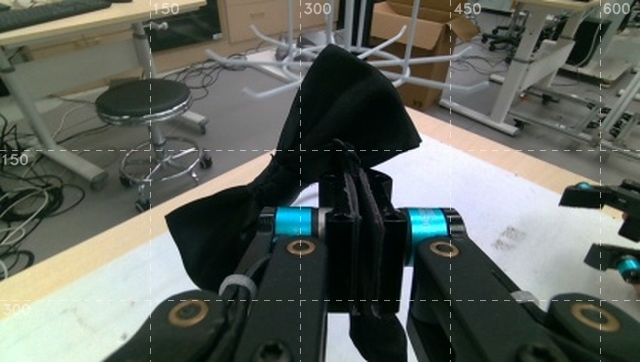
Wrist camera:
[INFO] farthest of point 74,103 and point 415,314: point 74,103
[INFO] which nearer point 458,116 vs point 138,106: point 138,106
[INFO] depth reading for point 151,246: 36.5 cm
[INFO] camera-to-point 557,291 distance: 34.0 cm
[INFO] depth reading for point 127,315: 30.2 cm
